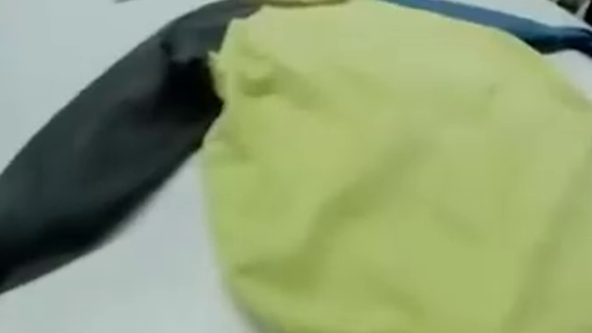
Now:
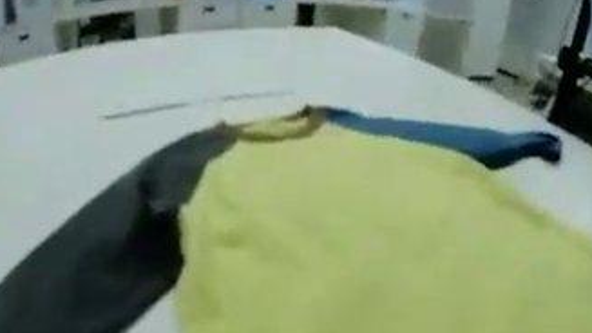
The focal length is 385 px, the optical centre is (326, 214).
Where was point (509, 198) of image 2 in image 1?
[556, 79]
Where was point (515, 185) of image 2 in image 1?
[559, 70]
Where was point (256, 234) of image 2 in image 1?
[290, 88]
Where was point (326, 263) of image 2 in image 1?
[371, 116]
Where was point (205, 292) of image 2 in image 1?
[231, 138]
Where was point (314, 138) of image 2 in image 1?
[345, 5]
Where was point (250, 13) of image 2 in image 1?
out of view
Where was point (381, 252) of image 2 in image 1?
[429, 110]
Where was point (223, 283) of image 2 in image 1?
[255, 136]
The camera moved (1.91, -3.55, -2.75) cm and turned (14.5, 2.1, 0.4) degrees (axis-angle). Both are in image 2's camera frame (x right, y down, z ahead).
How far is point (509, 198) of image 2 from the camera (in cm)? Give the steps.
Same point in image 1: (556, 79)
Lens distortion: too large to triangulate
Estimated depth ≈ 37.2 cm
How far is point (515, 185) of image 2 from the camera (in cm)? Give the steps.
Same point in image 1: (559, 70)
Lens distortion: too large to triangulate
Estimated depth ≈ 41.2 cm
